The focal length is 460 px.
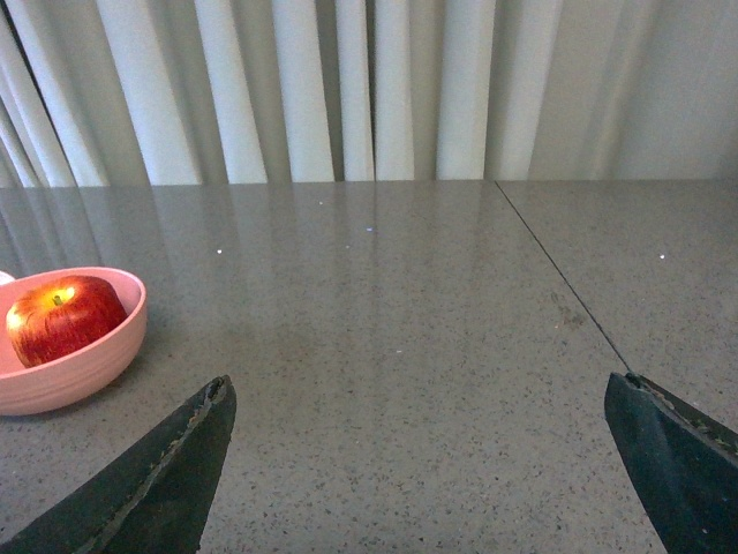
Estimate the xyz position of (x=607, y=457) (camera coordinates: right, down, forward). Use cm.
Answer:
(13.9, 10.2, 26.6)

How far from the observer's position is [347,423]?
292 mm

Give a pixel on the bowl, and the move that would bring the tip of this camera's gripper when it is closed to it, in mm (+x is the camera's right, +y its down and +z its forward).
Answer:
[81, 362], offset (-177, 25, 167)

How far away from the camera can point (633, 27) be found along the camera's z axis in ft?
2.067

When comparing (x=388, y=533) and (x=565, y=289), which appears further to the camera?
(x=565, y=289)

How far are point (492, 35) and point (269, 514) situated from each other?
2.105ft

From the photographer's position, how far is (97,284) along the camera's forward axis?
0.322 meters

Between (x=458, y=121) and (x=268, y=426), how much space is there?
0.538 metres

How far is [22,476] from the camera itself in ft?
0.857

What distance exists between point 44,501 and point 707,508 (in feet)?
0.984

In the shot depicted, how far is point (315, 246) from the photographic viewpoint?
0.523 metres

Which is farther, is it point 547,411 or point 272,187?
point 272,187

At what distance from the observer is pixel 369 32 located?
2.047 ft

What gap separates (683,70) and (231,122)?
0.660 m

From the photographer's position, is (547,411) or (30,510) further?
(547,411)

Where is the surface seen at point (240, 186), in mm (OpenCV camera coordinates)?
(-196, -146, 698)

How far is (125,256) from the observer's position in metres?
0.510

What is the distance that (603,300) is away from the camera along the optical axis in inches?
16.32
